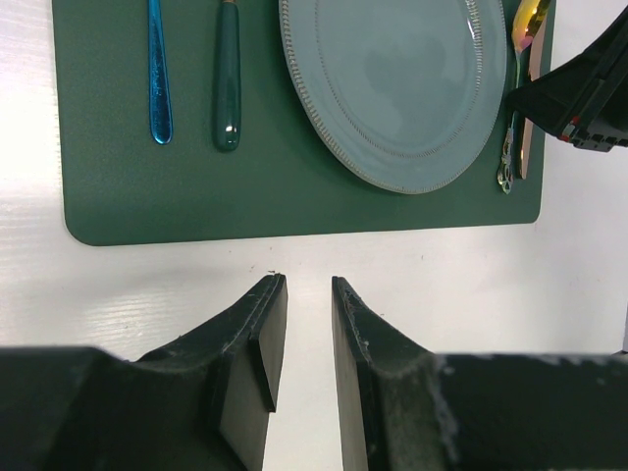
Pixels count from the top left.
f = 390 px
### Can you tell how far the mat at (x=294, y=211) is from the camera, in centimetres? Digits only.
26.1

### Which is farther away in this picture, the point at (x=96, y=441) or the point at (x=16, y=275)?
point at (x=16, y=275)

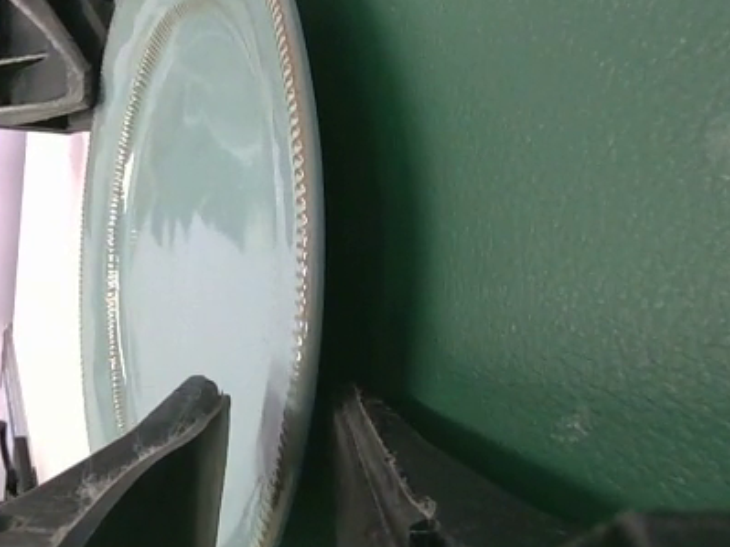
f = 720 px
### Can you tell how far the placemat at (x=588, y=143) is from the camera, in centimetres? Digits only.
10.1

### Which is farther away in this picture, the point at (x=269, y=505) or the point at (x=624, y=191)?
point at (x=269, y=505)

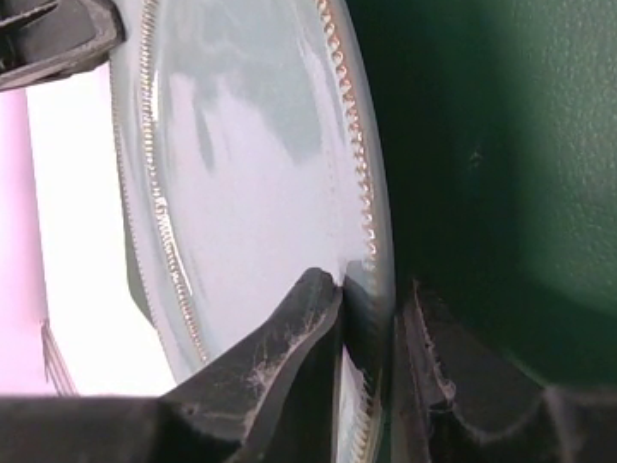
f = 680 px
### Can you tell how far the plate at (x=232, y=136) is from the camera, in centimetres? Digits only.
22.9

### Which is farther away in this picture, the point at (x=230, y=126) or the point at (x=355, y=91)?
point at (x=230, y=126)

